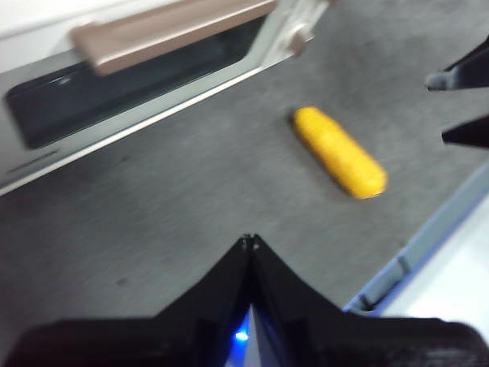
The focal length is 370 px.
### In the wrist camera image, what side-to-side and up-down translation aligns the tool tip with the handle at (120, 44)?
7.0 centimeters to the left / 6.6 centimeters up

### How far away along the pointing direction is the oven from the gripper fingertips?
approx. 9.3 centimeters

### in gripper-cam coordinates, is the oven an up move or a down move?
up

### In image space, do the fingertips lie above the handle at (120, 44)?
no

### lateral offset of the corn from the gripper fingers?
11.2 centimeters to the right

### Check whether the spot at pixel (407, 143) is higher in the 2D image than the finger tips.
yes

